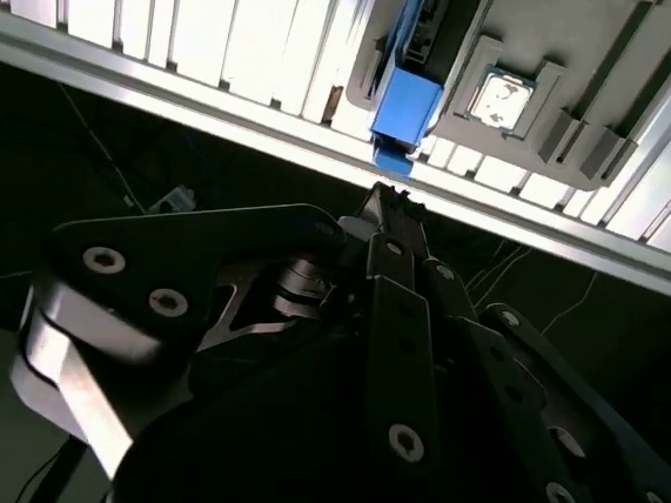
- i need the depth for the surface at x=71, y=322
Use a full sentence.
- The z-distance from the camera to the surface at x=71, y=322 is 7.3 centimetres.
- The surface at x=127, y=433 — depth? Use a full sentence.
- Along the camera's viewing axis, the surface at x=127, y=433 is 6.6 centimetres out.
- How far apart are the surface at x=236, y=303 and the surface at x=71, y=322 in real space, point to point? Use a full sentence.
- Measured point to point, the surface at x=236, y=303 and the surface at x=71, y=322 are 3.5 centimetres apart.
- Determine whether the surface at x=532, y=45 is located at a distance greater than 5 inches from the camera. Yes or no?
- Yes.
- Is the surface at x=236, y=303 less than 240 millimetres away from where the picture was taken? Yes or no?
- Yes.
